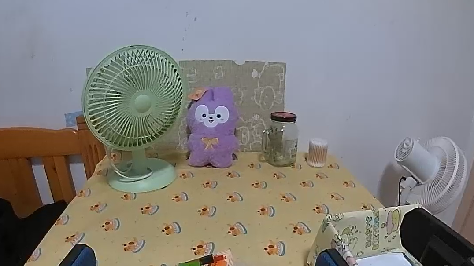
Hey, how wide's the purple plush? No need to be exact. Spell it out. twelve centimetres
How long is the purple plush in actual size? No need to be exact. Spell it out. twenty-two centimetres
What distance is the yellow patterned box from the camera at? No need to be exact. Spell it out. thirty-four centimetres
Which lies at the greater depth: the purple plush or the green desk fan? the purple plush
